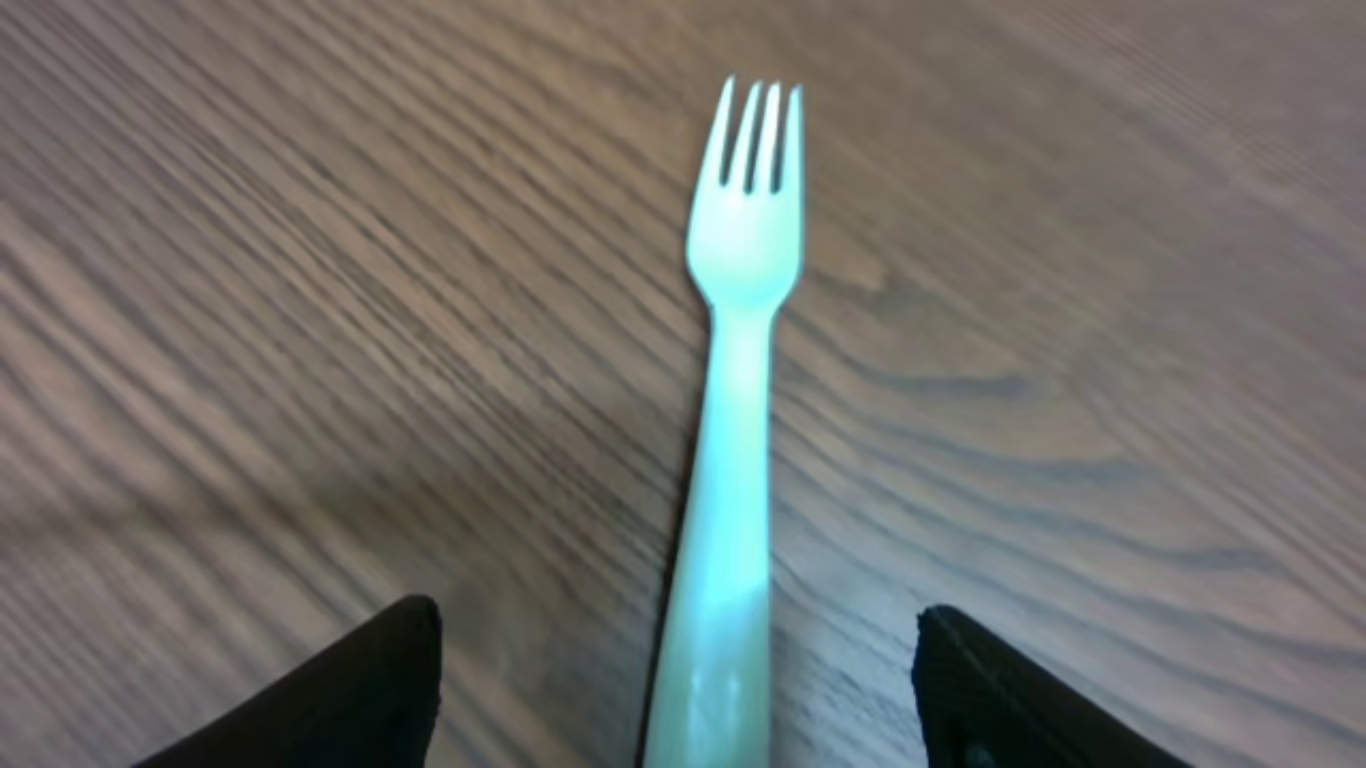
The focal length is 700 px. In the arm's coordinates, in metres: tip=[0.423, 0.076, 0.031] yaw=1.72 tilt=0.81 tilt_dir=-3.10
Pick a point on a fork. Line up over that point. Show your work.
Fork: pixel (709, 702)
Going straight down, the gripper lands at: (656, 633)
Offset right in the picture: about 0.009 m
Offset up in the picture: about -0.012 m
Picture right, in the arm's axes = (cos(yaw), sin(yaw)) = (cos(1.72), sin(1.72)) = (-0.149, 0.989)
Picture up, in the arm's axes = (-sin(yaw), cos(yaw)) = (-0.989, -0.149)
Move = offset right * picture right + offset up * picture up = 0.009 * (-0.149, 0.989) + (-0.012) * (-0.989, -0.149) = (0.011, 0.011) m
Goal = tip + move = (0.423, 0.076) + (0.011, 0.011) = (0.434, 0.087) m
Length of the move = sqrt(0.011^2 + 0.011^2) = 0.016 m
Lined up already (within 0.02 m)? 0.016 < 0.02, so yes
